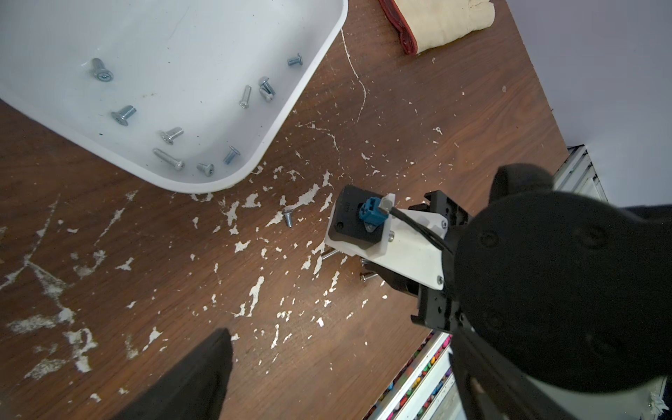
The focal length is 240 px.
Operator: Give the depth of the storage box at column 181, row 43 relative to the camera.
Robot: 21.6 cm.
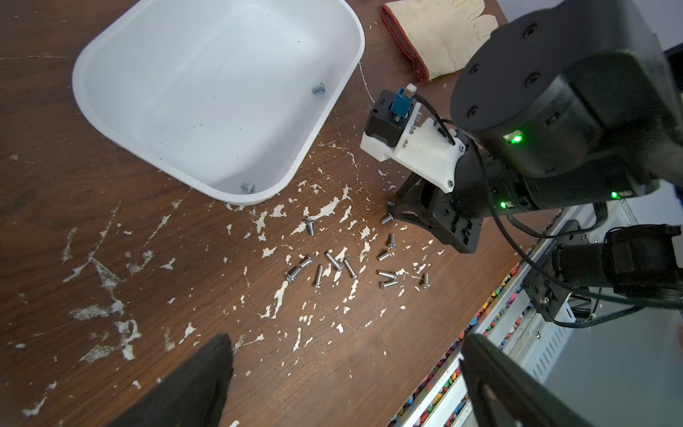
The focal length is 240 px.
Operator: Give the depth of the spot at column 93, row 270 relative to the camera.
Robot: 19.3 cm.
